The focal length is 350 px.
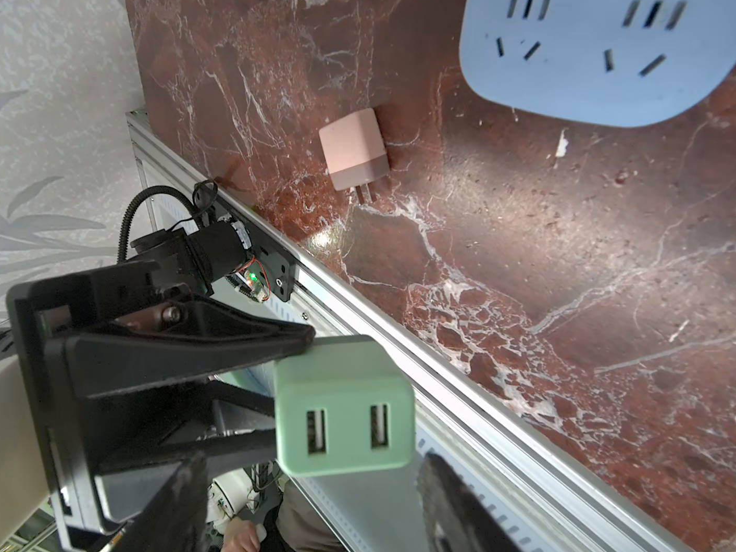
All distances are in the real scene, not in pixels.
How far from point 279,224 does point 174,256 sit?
0.386ft

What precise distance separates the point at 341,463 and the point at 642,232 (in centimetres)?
18.7

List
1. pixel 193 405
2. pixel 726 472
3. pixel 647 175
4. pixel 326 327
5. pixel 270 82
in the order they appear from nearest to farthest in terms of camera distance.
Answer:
pixel 193 405, pixel 647 175, pixel 726 472, pixel 270 82, pixel 326 327

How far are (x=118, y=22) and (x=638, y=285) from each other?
26.24 inches

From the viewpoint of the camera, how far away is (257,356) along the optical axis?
11.4cm

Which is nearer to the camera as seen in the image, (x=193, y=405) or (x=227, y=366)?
(x=227, y=366)

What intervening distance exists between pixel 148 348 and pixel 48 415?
1.92 inches

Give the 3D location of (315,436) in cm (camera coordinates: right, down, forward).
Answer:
(-1.5, 4.2, 9.8)

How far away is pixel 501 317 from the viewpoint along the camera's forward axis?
0.886 feet

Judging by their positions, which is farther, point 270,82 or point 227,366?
point 270,82

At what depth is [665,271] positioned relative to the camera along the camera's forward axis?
0.20 m

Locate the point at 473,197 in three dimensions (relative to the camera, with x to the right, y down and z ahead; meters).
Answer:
(0.066, -0.048, 0.242)

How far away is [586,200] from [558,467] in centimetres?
19.7

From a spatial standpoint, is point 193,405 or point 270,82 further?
point 270,82

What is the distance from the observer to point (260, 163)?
0.36m

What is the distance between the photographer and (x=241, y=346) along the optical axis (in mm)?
113

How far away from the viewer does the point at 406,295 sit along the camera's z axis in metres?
0.32

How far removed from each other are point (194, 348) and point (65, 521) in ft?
0.28

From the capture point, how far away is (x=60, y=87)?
17.28 inches

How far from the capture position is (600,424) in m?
0.26

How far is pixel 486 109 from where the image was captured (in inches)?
8.47

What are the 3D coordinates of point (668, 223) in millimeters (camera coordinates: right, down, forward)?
(139, -24, 193)

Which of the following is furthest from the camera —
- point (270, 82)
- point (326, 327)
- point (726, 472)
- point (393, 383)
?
point (326, 327)
